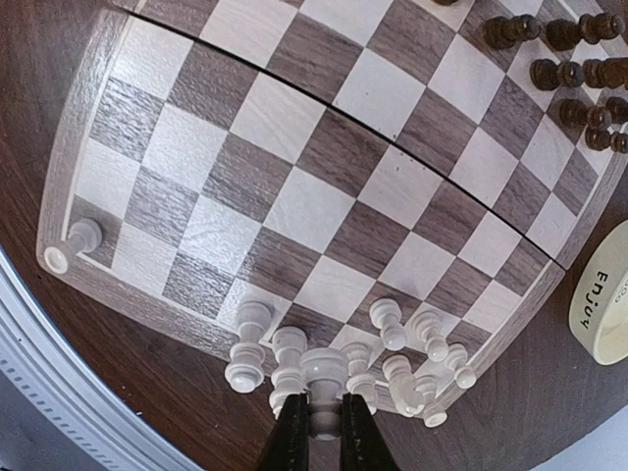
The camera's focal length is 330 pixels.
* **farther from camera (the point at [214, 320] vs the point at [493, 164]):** the point at [214, 320]
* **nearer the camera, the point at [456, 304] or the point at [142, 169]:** the point at [142, 169]
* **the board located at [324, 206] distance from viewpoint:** 14.4 centimetres
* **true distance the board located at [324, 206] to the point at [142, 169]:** 8.3 centimetres
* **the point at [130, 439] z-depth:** 24.0 centimetres
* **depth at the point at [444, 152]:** 13.8 centimetres
